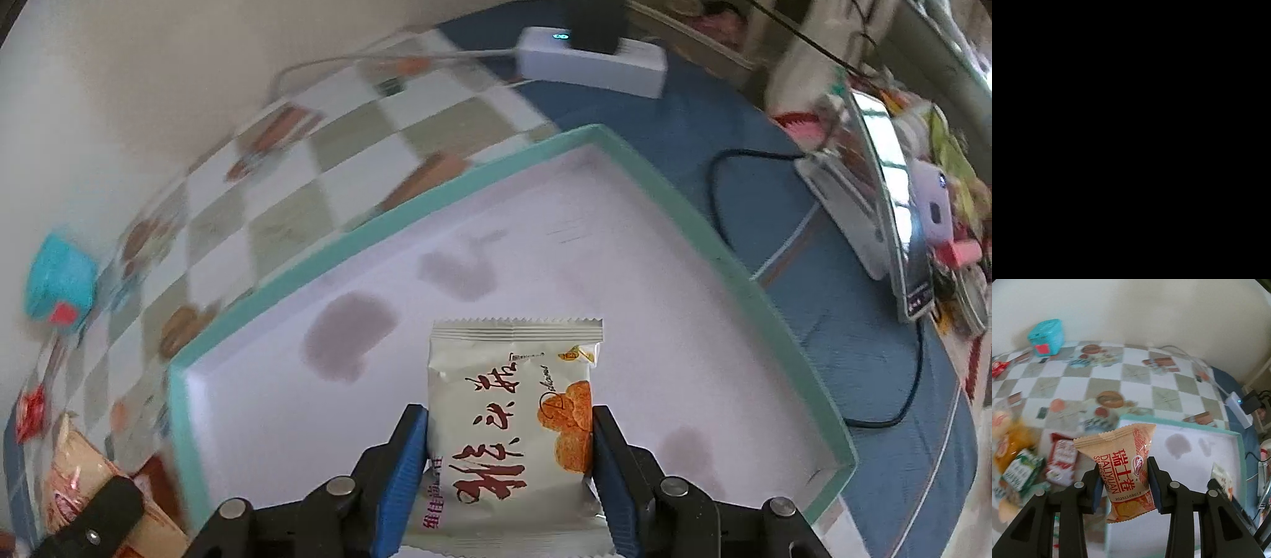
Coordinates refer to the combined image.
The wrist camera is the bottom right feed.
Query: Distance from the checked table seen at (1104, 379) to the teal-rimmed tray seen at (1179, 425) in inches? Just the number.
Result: 6.9
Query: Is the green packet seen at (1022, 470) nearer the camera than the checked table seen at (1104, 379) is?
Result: Yes.
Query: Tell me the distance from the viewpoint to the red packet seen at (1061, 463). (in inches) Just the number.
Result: 6.2
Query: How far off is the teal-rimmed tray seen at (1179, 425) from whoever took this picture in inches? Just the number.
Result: 8.8
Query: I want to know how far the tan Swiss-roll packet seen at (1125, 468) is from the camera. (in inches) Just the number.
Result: 3.5
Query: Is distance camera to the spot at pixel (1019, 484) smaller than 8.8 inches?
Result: Yes.
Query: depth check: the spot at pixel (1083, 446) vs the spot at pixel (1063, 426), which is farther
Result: spot at pixel (1063, 426)
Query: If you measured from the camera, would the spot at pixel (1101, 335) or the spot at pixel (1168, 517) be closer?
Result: spot at pixel (1168, 517)
